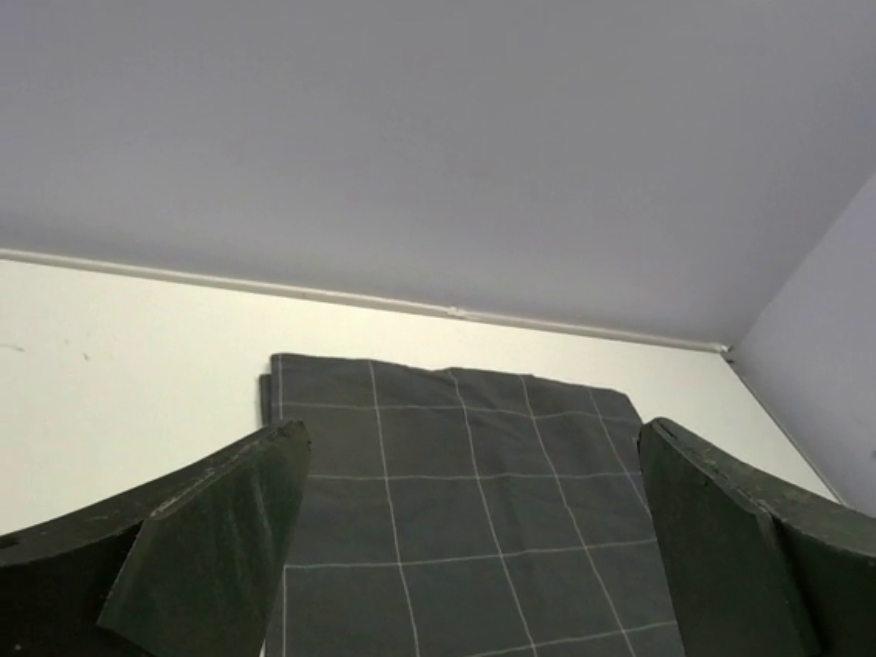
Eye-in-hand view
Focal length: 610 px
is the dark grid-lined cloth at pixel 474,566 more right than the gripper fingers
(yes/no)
No.
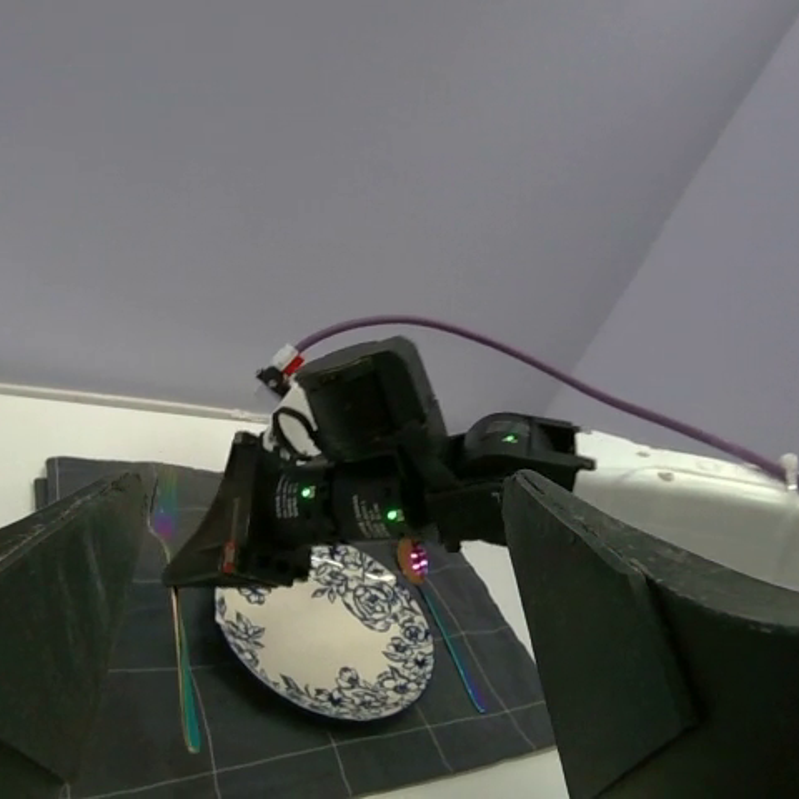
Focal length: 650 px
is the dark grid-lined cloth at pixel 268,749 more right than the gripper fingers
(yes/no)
No.
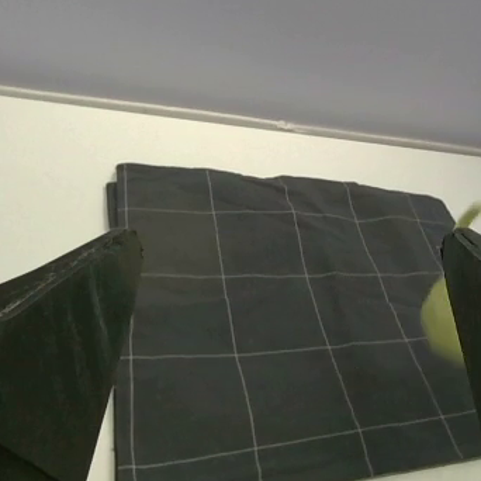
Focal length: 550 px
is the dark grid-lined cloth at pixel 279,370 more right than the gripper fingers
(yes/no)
No.
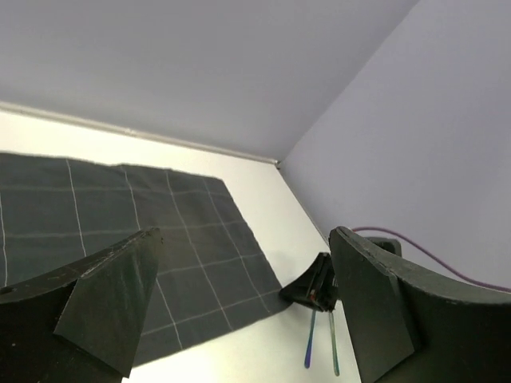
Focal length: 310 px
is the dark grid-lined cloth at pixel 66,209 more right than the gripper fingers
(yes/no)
No.
